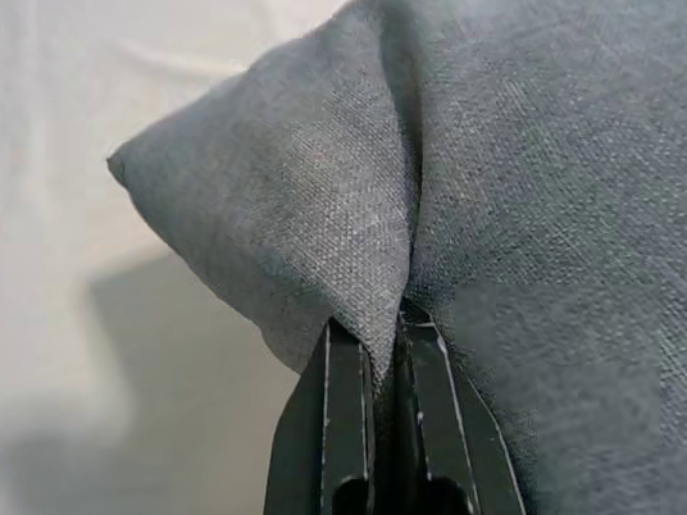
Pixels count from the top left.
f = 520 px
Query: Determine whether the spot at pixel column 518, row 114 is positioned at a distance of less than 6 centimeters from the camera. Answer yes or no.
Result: No.
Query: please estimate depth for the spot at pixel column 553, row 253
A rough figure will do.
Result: 9 centimeters.
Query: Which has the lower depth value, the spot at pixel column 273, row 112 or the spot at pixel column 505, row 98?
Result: The spot at pixel column 505, row 98.
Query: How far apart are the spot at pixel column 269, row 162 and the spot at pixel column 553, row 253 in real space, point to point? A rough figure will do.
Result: 6 centimeters.
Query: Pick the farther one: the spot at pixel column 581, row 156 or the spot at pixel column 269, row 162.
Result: The spot at pixel column 269, row 162.
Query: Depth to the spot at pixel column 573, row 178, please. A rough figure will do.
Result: 9 centimeters.
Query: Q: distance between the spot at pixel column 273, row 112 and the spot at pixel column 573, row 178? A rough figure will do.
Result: 7 centimeters.
